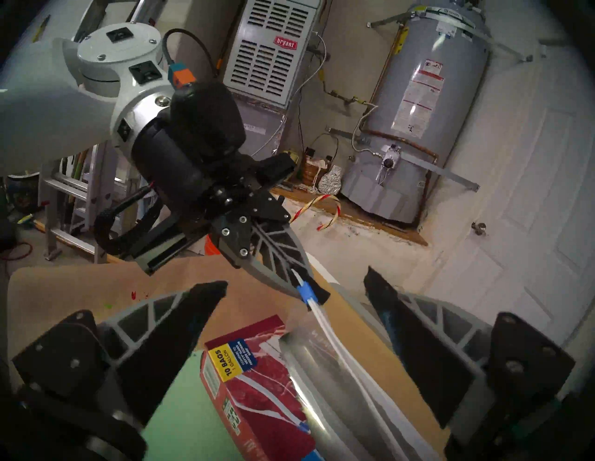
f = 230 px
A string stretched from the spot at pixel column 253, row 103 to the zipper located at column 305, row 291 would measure 1.330 m.
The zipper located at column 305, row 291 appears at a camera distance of 0.162 m.
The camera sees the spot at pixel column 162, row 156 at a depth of 0.146 m.
